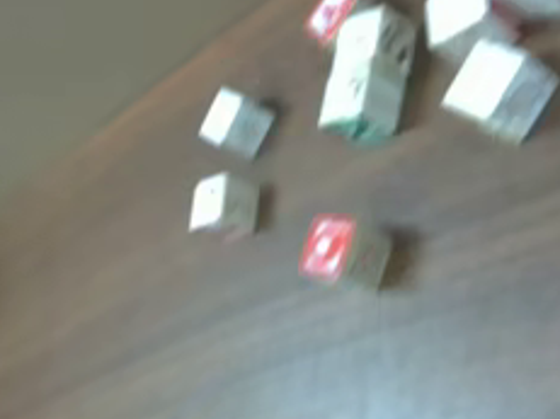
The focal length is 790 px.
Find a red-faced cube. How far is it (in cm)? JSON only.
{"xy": [347, 250], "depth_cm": 38.5}
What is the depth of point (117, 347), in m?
0.581
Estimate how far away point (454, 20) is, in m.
0.372
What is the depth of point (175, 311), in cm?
53.7
